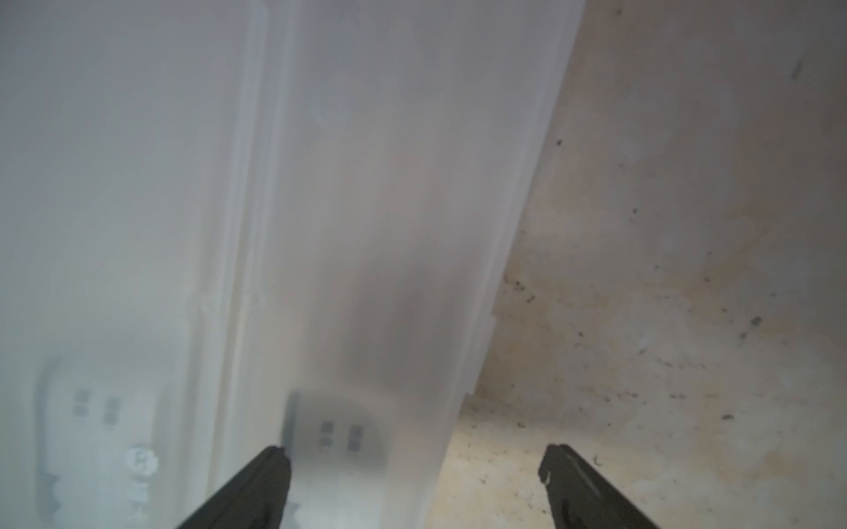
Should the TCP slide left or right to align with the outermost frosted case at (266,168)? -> left
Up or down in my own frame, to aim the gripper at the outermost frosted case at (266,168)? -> up
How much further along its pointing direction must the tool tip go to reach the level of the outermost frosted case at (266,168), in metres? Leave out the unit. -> 0.036
